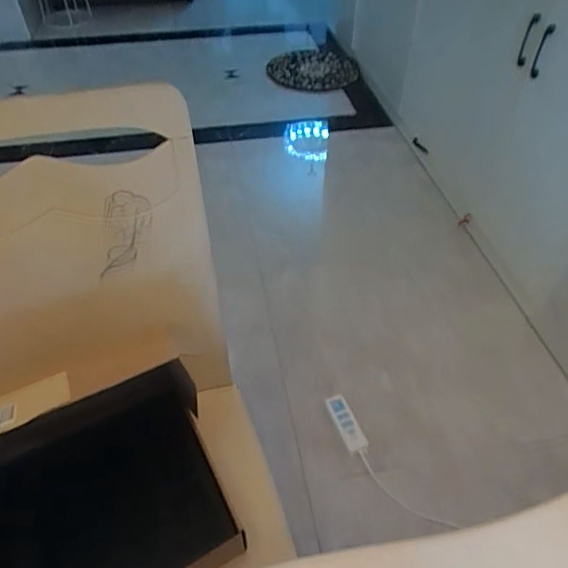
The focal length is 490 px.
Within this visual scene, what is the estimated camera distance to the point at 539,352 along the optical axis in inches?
54.73

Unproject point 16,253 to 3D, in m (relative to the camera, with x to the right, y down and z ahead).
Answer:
(-0.348, -0.040, 0.637)

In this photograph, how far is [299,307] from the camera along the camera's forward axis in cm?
160.9

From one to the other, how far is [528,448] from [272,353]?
77.5 cm

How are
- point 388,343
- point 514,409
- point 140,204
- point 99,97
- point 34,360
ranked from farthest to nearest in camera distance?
point 388,343
point 514,409
point 34,360
point 140,204
point 99,97

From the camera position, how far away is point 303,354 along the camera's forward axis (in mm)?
1581

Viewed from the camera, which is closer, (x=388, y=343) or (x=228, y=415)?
(x=228, y=415)

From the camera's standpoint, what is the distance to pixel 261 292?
5.305ft

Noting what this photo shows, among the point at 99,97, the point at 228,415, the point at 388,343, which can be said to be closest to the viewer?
the point at 99,97

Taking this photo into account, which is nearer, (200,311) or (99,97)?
(99,97)

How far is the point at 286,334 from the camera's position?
1.60 meters

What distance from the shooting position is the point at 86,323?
0.70 metres

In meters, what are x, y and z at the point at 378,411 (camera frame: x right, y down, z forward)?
(0.263, 0.356, 1.366)

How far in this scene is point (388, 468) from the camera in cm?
119.1

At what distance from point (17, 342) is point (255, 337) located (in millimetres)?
960

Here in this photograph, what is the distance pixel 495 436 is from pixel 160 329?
98.9 cm

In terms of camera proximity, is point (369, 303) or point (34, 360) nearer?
point (34, 360)

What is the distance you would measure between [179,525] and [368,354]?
89.6 cm

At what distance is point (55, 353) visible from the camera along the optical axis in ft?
2.32

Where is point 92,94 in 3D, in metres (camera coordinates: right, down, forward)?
(-0.211, -0.209, 0.539)

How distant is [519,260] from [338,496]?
873 millimetres

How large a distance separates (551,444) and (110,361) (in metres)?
1.10

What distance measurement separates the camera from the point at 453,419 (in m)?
1.34
